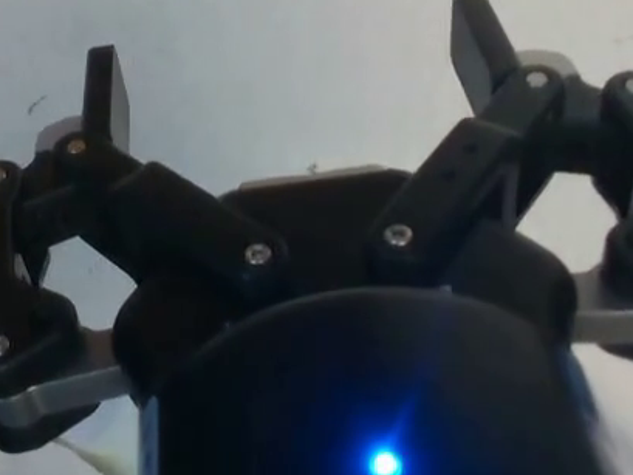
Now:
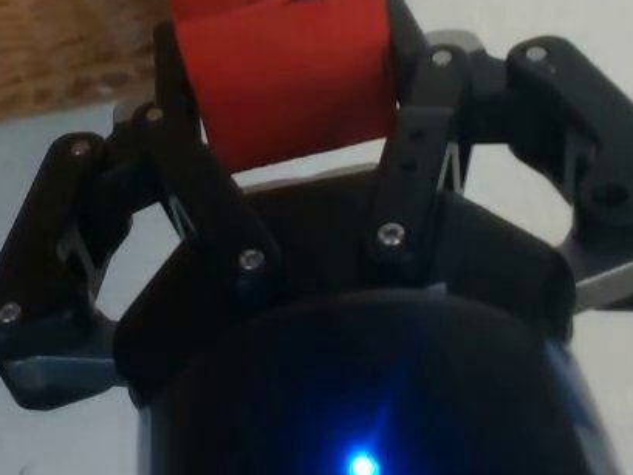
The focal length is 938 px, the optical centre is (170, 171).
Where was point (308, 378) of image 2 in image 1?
on the gripper
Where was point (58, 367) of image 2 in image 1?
moved
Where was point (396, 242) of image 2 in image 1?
moved
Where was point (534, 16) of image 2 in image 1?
out of view
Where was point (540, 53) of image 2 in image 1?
moved
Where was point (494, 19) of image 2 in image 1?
out of view
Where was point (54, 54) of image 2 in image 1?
out of view
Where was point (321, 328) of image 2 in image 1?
on the gripper
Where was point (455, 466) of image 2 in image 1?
on the gripper
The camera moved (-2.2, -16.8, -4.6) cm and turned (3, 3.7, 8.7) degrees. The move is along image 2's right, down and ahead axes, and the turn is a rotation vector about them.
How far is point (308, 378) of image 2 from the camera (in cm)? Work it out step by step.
In image 1: it moves with the camera, so can't triangulate
Estimated depth ≈ 11.2 cm
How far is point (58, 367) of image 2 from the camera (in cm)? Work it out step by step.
In image 1: it moved, so can't triangulate
Estimated depth ≈ 15.7 cm
